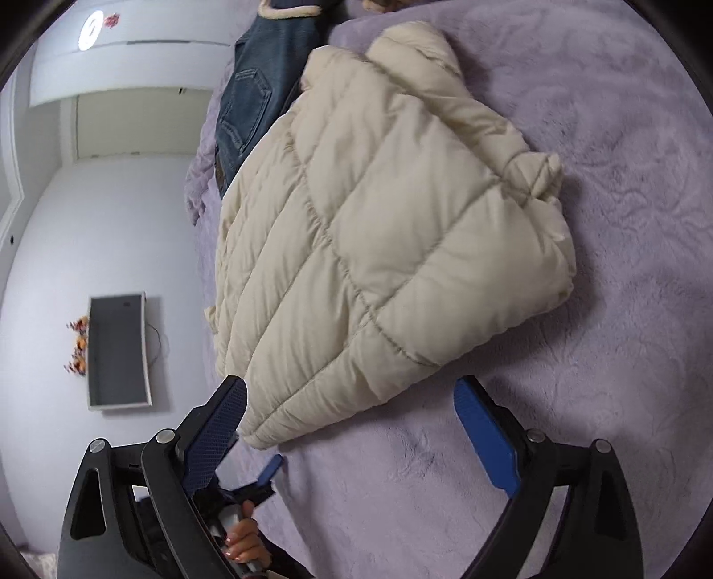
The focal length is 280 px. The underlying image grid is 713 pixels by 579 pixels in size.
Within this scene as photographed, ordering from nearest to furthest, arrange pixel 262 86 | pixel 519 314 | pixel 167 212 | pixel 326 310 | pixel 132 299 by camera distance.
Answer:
pixel 519 314
pixel 326 310
pixel 262 86
pixel 132 299
pixel 167 212

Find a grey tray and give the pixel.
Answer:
(118,352)

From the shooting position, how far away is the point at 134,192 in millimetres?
1742

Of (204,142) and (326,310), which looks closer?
(326,310)

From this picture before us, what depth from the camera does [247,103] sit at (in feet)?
1.119

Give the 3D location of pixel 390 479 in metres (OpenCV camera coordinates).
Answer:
(0.031, 0.133, 0.176)

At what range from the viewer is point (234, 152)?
378 mm

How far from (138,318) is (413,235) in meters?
1.834

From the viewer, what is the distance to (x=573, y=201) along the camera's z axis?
0.078 m

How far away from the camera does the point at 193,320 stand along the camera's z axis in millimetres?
1601

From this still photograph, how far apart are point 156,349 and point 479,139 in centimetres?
182.5

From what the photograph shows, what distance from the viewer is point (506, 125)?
83mm

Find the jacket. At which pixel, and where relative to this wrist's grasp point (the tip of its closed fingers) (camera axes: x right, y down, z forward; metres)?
[379, 232], offset (0.010, -0.063, -0.030)

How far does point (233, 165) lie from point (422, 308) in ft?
1.402

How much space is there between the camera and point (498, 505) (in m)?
0.106

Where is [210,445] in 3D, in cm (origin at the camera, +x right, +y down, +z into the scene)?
(-4.7, 4.8, 7.5)

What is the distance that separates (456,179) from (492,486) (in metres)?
0.154

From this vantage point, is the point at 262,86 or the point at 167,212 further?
the point at 167,212

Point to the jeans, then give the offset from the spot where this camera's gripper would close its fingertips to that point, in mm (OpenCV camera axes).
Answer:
(250, 98), offset (-164, -372, 205)

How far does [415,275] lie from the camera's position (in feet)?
0.315
